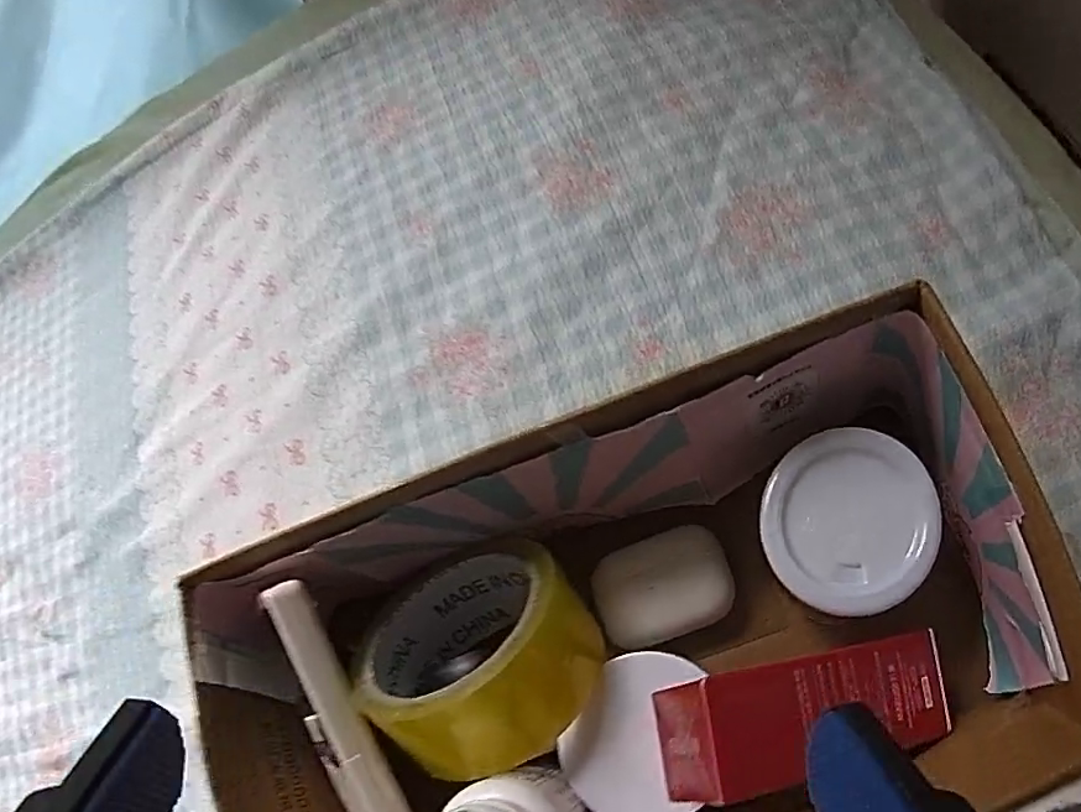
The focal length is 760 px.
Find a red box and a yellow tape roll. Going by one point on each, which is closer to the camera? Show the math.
Red box: pixel (731, 732), depth ≈ 22.0 cm
Yellow tape roll: pixel (463, 725), depth ≈ 26.3 cm
Compare the depths: 22.0 < 26.3
Closer to the camera: red box
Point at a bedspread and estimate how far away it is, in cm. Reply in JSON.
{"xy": [656, 134], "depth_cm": 38.6}
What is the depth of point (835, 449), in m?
0.258
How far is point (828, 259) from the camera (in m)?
0.332
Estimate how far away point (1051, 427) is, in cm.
27.1
